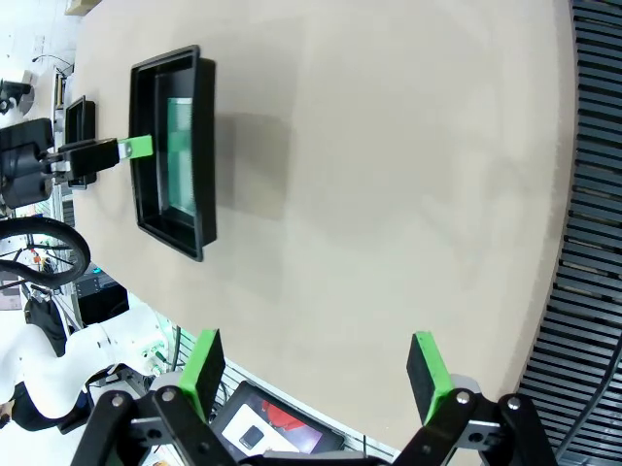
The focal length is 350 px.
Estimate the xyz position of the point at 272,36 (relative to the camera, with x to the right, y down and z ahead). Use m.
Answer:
(-0.037, -0.201, 0.296)

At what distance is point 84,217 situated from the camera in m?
0.692

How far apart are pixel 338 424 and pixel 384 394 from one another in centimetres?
29.2

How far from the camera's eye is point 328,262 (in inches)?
12.36

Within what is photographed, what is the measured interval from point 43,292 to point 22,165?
6.295 feet

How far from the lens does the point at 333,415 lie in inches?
13.85

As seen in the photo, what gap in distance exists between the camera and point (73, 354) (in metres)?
0.634

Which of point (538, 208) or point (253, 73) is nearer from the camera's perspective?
point (538, 208)

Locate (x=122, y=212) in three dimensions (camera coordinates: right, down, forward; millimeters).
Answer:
(-328, -53, 546)

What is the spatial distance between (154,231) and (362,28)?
29.5 cm

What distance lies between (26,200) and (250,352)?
31.7 centimetres

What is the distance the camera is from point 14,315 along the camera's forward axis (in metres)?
2.120

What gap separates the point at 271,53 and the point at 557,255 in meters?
0.301

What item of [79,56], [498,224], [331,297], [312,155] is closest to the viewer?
[498,224]

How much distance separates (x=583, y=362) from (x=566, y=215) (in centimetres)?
10.6

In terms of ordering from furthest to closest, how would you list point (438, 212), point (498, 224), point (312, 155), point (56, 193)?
1. point (56, 193)
2. point (312, 155)
3. point (438, 212)
4. point (498, 224)

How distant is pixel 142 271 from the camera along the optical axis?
0.543 m

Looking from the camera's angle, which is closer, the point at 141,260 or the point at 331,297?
the point at 331,297

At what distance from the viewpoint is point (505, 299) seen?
22.6 centimetres

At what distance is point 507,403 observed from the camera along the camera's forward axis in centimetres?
8.7

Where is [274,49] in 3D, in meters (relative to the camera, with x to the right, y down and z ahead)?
(-0.034, -0.186, 0.298)

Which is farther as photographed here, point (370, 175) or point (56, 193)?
point (56, 193)

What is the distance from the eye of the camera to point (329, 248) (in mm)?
309
